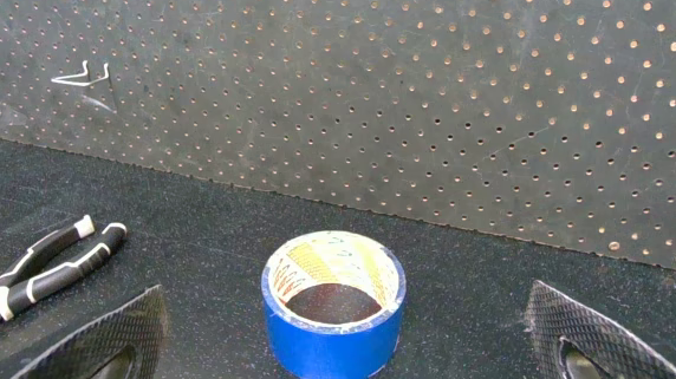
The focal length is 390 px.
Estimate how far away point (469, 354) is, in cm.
25.9
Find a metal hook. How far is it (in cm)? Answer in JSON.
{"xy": [59, 79], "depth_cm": 43.3}
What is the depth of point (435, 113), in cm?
33.4
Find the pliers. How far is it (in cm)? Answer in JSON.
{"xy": [20, 288], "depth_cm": 27.9}
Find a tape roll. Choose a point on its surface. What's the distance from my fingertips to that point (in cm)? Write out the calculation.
Where the fingertips would meet: pixel (348, 289), depth ≈ 9.9 cm
Tape roll: pixel (324, 348), depth ≈ 22.3 cm
Forward = object depth − fingertip depth = 22.3 − 9.9 = 12.4 cm
Right of the fingertips ≈ -1.4 cm
Down from the fingertips ≈ 7.3 cm
Straight-line distance = √(forward² + right² + down²) = √(12.4² + (-1.4)² + 7.3²) = 14.5 cm
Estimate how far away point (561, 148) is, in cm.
31.5
